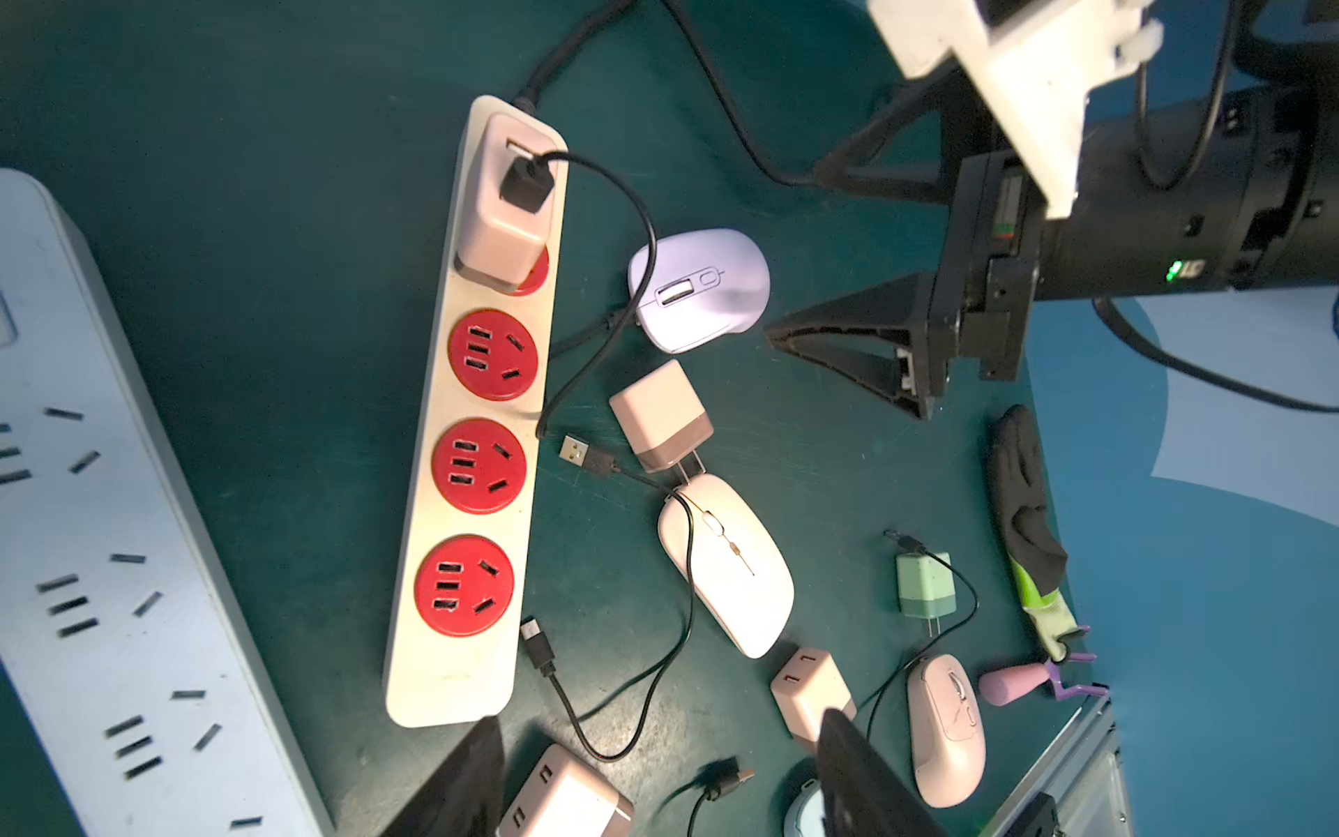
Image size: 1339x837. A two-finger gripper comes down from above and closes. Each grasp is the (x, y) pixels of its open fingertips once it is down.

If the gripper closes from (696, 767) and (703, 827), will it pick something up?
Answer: No

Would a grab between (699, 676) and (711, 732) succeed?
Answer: No

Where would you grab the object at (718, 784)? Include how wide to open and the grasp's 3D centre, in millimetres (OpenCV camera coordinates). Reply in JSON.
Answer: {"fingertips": [[717, 753], [728, 806]], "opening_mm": 30, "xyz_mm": [36, 175, 269]}

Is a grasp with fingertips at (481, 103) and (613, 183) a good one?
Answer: No

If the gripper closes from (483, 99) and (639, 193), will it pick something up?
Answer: No

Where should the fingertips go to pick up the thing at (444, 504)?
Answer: [[395, 381], [583, 420]]

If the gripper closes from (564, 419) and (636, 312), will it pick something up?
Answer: No

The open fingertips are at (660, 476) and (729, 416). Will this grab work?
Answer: No

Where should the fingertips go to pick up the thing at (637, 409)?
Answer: [[598, 453], [702, 389]]

